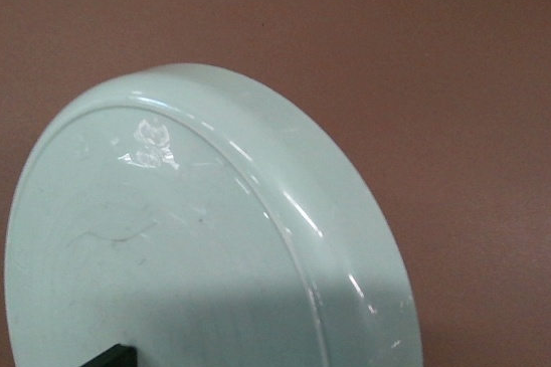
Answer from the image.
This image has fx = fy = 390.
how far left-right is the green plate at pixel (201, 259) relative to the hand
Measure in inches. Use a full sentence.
The arm's lateral step to align the jaws with the green plate at pixel (201, 259) is 0.4 inches to the left.
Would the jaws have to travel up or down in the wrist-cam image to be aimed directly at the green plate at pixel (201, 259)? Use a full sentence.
In the camera picture, the jaws need to travel toward the green plate at pixel (201, 259) by going up.
